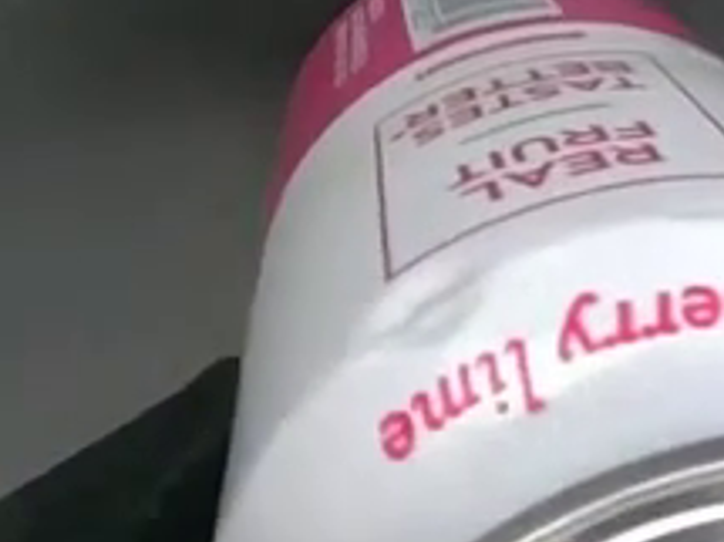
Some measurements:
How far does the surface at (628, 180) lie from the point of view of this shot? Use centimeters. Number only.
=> 7.4
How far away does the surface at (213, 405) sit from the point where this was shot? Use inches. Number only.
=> 3.8
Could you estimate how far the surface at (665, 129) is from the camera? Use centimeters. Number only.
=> 8.1
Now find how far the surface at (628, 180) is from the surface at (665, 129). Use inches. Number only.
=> 0.4
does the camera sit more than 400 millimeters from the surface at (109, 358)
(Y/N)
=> N
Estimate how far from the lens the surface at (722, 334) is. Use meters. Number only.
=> 0.061
